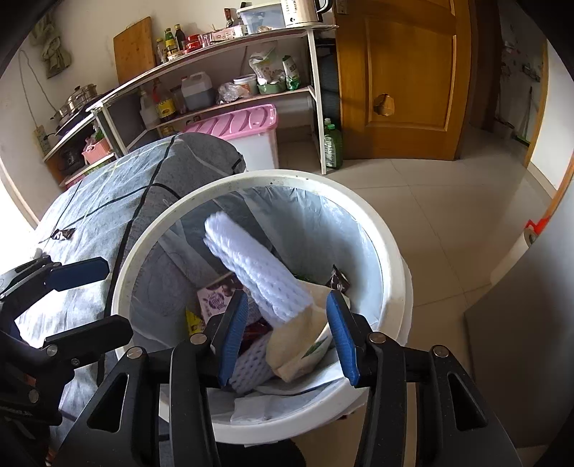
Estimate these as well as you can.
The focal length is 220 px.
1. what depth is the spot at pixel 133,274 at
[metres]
It's about 0.172 m away.
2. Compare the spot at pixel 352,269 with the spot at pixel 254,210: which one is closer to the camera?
Should be the spot at pixel 352,269.
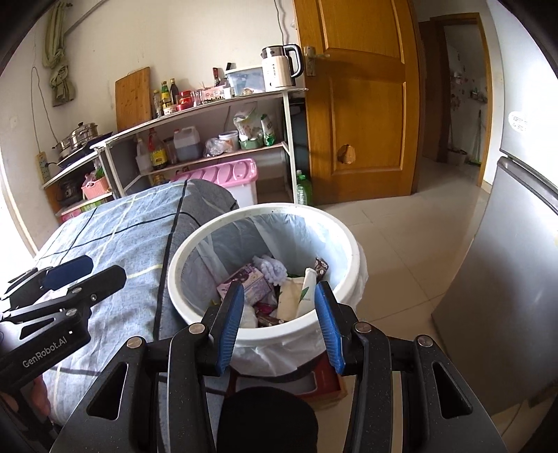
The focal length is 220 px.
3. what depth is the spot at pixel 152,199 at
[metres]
It's about 0.450 m away.
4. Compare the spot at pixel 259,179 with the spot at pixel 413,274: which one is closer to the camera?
Should be the spot at pixel 413,274.
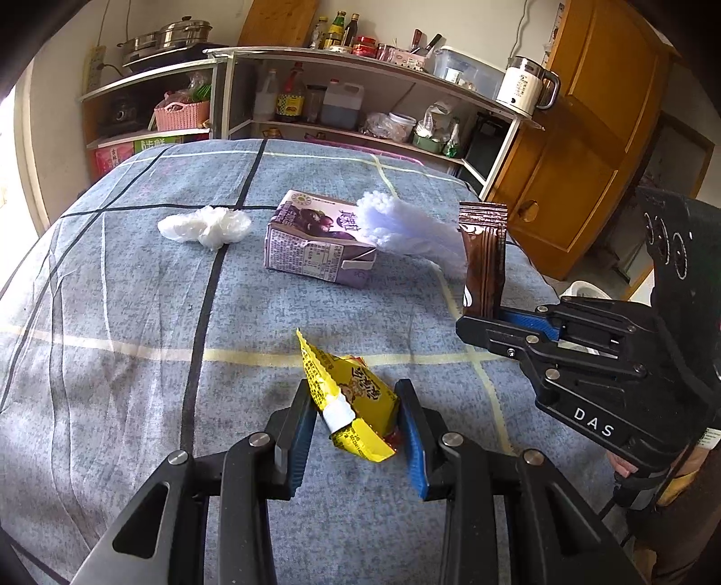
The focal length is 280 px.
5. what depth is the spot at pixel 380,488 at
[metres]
It's about 0.107 m away.
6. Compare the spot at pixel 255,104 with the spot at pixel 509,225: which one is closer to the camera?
Should be the spot at pixel 255,104.
